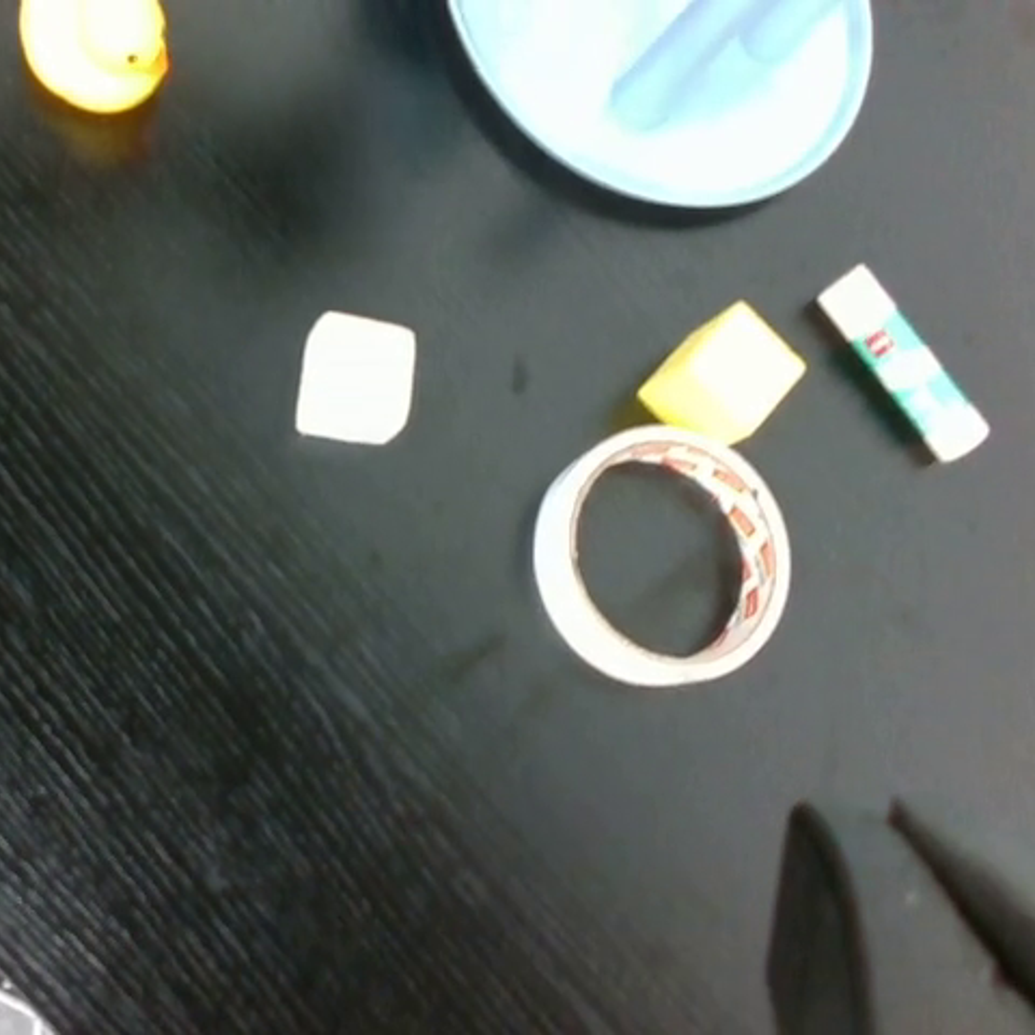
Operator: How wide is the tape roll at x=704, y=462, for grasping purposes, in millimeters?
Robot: about 96mm
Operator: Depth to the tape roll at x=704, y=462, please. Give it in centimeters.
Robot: about 48.1cm
